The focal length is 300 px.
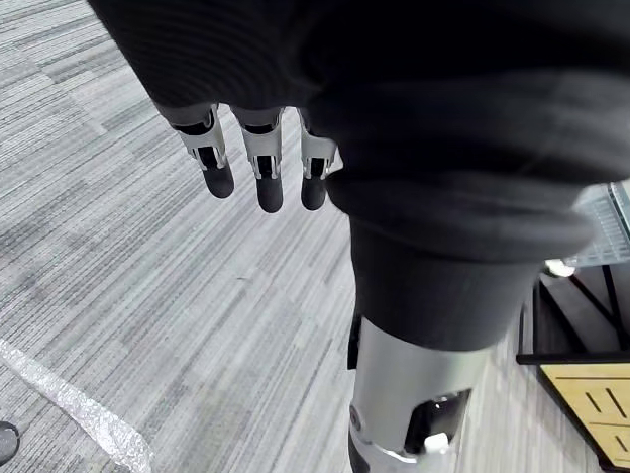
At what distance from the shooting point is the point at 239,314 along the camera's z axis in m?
0.67

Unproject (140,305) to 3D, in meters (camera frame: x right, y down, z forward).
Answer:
(-0.321, 0.128, 0.573)

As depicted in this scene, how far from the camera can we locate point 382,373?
6.5 centimetres

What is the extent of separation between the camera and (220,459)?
0.56 metres

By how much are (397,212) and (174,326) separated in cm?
63.2

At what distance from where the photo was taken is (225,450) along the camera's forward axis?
1.877ft

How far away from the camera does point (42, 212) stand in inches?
21.40

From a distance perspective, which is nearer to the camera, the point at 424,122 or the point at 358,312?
the point at 424,122

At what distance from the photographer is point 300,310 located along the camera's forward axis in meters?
0.77

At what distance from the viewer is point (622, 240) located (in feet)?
3.08

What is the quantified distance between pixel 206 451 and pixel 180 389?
0.398 feet

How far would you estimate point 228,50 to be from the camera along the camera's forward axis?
6.4 centimetres

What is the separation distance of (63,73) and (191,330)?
1.880ft

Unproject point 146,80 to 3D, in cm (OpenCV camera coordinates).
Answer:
(-4.2, -3.9, 8.0)

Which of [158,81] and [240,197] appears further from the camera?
[240,197]

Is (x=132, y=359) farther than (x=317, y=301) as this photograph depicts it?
No

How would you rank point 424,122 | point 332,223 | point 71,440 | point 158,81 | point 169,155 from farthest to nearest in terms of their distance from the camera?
point 332,223
point 169,155
point 71,440
point 158,81
point 424,122

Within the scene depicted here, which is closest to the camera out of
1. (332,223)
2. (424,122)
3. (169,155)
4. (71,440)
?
(424,122)

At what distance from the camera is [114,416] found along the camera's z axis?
0.50 m

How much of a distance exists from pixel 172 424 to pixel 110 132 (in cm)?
57.7

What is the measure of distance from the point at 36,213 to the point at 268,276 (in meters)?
0.43

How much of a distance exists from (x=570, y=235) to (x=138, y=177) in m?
0.73

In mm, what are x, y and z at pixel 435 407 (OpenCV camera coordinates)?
(24, 34, 59)
